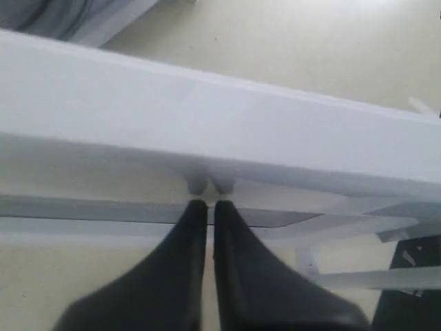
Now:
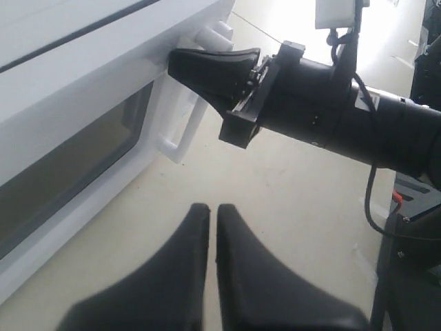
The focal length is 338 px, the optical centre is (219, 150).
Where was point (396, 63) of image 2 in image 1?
out of view
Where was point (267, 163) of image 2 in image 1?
[314, 52]
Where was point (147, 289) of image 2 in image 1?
on the gripper
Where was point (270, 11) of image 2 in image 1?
out of view
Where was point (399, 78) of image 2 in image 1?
out of view
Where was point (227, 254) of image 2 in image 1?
on the gripper
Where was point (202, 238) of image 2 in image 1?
on the gripper
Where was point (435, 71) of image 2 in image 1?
out of view
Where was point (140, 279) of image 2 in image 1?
on the gripper
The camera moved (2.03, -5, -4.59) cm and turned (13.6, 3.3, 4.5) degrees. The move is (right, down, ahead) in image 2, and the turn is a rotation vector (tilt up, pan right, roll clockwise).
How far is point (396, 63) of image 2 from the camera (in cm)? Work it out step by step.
In image 1: out of view, so can't triangulate
Estimated depth: about 91.1 cm
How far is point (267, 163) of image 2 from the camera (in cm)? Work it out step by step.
In image 1: (314, 52)
Lens distortion: small
With the camera's turn undone = (314, 52) rotated by (-13.6, -3.3, -4.5) degrees = (285, 130)
Disparity in y = 130 - 163 = -33 px
Pixels from centre = 130 - 150 = -20 px
Depth = (focal length * move down - pixels from centre * move ahead) / disparity = (338 * (-5) - (-20) * (-4.59)) / (-33) = (-1690 - 91.8) / (-33) = -1781.8 / (-33) = 54.0 cm
